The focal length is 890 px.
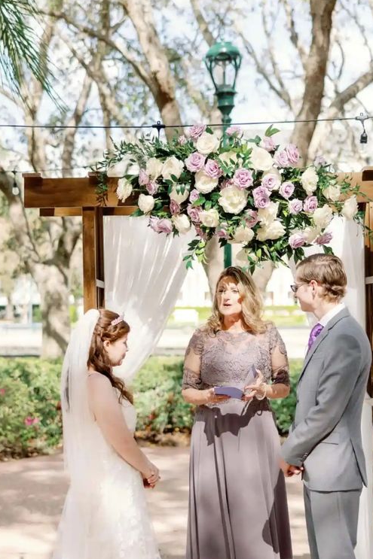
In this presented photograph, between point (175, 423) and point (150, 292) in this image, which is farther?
point (175, 423)

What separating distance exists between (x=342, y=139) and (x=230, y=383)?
14312 mm

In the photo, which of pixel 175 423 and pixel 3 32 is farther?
pixel 175 423

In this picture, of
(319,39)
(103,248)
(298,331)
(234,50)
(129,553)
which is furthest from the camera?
(298,331)

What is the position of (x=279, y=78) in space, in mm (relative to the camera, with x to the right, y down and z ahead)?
(1676, -3632, 16145)

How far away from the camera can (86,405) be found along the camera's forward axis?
161 inches

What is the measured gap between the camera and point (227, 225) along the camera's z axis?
15.5 ft

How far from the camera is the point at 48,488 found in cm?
953

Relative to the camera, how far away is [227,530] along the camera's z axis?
15.7 ft

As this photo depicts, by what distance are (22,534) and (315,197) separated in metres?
4.57

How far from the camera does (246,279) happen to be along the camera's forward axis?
483cm

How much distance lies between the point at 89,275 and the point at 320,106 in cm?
698

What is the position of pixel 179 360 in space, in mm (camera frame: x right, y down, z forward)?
(-106, 1270, 13811)

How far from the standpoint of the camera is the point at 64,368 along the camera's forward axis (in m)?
4.19

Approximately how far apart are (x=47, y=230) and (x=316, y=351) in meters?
12.3

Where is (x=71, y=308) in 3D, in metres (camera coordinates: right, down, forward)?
(-6.88, 1.73, 53.42)

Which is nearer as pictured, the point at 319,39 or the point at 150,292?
the point at 150,292

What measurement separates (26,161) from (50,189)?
13114 millimetres

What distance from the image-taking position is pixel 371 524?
198 inches

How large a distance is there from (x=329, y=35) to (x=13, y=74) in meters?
5.68

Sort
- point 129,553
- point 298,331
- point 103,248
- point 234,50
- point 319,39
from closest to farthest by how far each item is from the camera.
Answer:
1. point 129,553
2. point 103,248
3. point 234,50
4. point 319,39
5. point 298,331

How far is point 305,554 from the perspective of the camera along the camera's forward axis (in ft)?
22.9

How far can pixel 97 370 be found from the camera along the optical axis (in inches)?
161
